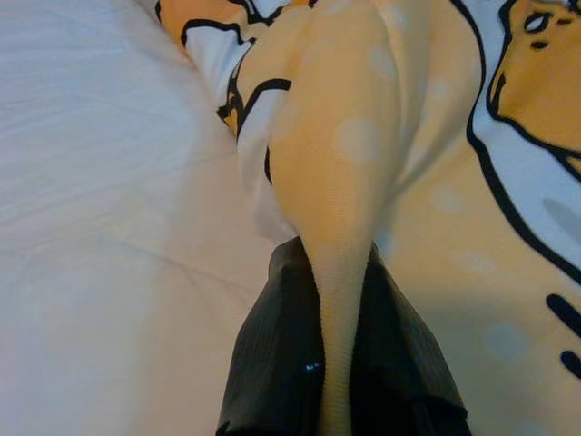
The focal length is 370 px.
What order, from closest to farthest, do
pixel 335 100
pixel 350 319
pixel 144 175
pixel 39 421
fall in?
pixel 350 319
pixel 335 100
pixel 39 421
pixel 144 175

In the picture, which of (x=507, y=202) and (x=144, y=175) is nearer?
(x=507, y=202)

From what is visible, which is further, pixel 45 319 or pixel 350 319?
pixel 45 319

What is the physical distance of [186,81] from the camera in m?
0.284

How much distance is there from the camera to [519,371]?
0.088m

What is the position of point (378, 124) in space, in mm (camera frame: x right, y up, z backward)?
(19, 21, -82)

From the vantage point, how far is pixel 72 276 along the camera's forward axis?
20.7 centimetres

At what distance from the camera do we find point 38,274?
0.686 ft

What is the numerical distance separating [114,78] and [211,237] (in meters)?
0.179

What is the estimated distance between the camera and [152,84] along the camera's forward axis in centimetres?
28.8

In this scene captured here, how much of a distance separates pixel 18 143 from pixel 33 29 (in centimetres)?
15.4

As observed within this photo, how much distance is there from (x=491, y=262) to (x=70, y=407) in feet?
0.623

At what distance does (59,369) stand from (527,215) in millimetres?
212

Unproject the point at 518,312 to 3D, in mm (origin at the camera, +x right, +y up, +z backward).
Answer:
(58, -24, -94)

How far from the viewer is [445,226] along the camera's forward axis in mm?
106

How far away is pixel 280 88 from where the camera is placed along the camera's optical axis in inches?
4.62

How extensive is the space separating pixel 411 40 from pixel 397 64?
14 mm

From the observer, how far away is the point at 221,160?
24.0 cm

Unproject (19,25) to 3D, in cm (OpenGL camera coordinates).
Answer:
(-25.9, 18.4, -35.0)

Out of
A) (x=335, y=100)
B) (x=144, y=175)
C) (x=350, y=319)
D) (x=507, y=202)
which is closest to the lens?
(x=350, y=319)

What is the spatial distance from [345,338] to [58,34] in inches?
15.87

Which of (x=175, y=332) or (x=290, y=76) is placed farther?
(x=175, y=332)

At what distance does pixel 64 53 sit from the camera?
32.1 cm
